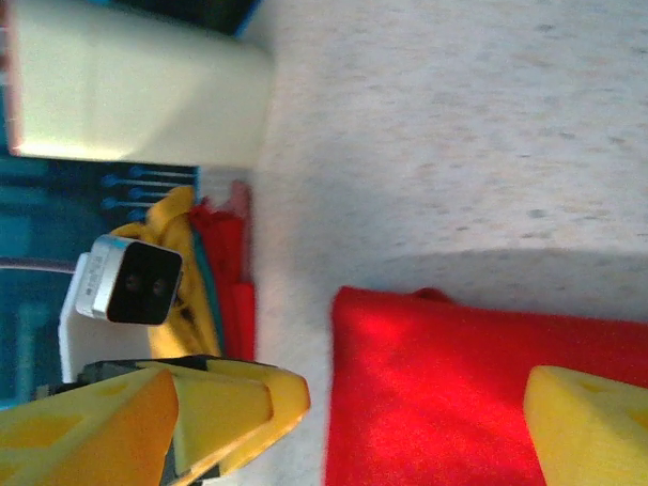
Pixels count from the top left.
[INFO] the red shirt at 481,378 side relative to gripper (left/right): right
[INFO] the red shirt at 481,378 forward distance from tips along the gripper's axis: 4.0 centimetres
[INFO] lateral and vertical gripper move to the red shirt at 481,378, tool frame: right by 4.7 centimetres / down by 3.8 centimetres
